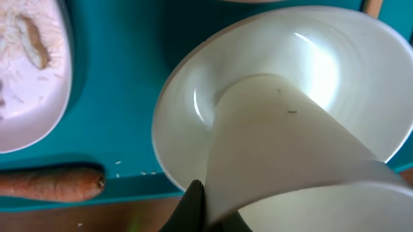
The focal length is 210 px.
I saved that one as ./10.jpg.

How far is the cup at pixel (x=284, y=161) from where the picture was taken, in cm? 6.9 cm
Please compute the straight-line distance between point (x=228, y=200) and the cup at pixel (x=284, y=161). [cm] 2.2 cm
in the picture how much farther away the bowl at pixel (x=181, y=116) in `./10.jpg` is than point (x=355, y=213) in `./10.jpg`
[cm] 3.2 cm
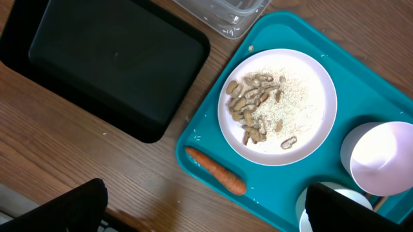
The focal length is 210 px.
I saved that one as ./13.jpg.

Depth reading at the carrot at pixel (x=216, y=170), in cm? 34.9 cm
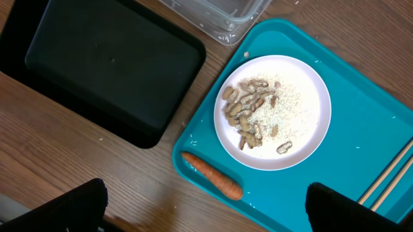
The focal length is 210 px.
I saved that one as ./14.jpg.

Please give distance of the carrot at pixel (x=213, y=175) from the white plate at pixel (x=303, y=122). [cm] 17.5 cm
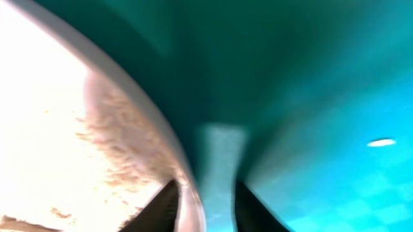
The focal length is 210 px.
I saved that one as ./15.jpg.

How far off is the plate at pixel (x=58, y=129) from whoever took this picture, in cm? 7.8 cm
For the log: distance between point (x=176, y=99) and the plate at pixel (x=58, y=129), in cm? 4.7 cm
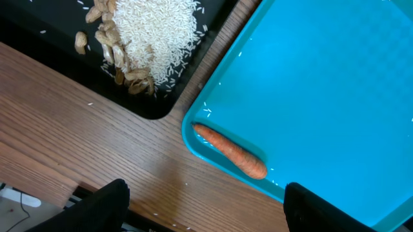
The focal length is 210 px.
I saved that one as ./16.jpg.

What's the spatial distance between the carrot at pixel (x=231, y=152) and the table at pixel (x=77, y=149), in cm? 22.0 cm
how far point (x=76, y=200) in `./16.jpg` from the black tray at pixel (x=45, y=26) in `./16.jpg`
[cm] 24.1 cm
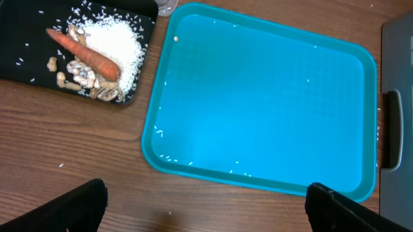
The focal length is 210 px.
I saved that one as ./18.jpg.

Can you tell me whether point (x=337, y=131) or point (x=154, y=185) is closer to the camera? Point (x=154, y=185)
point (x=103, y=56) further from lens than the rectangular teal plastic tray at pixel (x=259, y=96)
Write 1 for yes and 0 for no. 0
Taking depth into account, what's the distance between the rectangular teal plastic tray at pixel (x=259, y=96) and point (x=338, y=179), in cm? 20.8 cm
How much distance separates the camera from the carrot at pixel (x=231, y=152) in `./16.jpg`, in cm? 28.3 cm
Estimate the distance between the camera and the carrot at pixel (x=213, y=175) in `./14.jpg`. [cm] 35.0 cm
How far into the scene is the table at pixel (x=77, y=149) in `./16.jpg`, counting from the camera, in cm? 30.1 cm
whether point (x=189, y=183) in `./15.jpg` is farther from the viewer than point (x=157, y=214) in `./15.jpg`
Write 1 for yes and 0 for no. 1
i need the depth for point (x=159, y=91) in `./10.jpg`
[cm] 13.8 cm
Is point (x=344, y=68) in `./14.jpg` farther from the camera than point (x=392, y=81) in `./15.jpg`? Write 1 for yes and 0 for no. 1
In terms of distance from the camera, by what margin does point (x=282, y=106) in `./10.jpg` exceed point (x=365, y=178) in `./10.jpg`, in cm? 3.6 cm
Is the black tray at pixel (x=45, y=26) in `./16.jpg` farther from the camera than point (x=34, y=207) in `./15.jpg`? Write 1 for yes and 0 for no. 1
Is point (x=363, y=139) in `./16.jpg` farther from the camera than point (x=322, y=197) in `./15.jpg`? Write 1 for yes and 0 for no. 1
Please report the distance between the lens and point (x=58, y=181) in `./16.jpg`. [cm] 32.1 cm
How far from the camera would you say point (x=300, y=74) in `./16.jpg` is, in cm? 26.7 cm
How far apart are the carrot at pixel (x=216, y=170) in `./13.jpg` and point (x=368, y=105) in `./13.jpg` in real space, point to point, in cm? 27.5 cm
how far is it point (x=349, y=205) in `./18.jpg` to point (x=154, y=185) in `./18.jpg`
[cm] 30.3 cm
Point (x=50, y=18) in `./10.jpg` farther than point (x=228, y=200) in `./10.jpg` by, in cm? 4.0 cm
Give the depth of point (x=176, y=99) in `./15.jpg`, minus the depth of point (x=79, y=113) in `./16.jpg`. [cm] -20.9 cm
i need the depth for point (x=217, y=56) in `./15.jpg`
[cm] 6.3 cm
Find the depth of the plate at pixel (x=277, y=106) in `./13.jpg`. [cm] 33.2 cm
